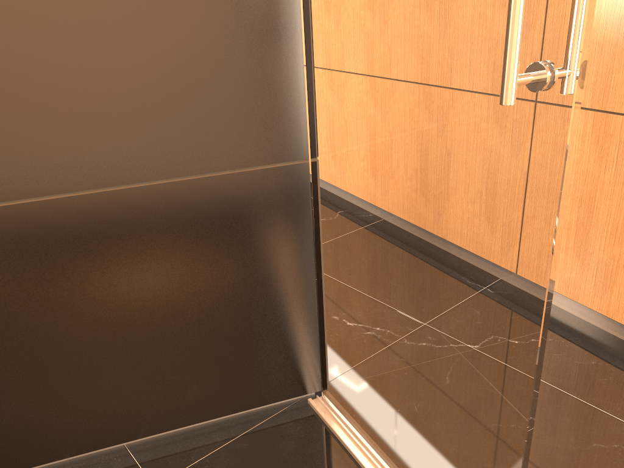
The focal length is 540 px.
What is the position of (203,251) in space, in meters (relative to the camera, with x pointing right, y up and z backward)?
(-0.33, -0.05, -1.65)

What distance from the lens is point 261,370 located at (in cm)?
188

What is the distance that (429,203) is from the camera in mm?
1185

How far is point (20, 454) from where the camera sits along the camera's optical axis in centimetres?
170

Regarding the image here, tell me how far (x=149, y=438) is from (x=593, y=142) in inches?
78.9

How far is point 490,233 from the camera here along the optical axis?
105 centimetres

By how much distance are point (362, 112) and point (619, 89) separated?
4.01ft

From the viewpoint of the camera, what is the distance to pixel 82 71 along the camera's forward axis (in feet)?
4.47

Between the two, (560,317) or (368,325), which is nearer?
(368,325)

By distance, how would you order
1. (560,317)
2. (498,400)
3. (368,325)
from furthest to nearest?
(560,317), (368,325), (498,400)

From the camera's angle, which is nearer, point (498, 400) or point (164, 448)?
point (498, 400)

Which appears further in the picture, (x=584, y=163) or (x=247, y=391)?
(x=584, y=163)

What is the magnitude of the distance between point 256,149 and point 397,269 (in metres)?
0.55

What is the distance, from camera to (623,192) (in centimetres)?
206

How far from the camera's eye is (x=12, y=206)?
143 centimetres

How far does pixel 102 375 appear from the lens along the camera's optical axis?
1.69 m

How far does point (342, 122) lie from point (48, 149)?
769 millimetres

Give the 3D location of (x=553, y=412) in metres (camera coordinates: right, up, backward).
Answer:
(0.85, -0.63, -1.91)

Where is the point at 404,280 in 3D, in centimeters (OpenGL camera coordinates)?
(23, -11, -134)

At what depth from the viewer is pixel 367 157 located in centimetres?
136

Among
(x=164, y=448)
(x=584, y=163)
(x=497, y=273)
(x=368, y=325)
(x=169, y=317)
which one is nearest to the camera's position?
(x=497, y=273)

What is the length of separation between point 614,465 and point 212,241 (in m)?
1.43

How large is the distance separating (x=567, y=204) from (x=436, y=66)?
1.50 metres
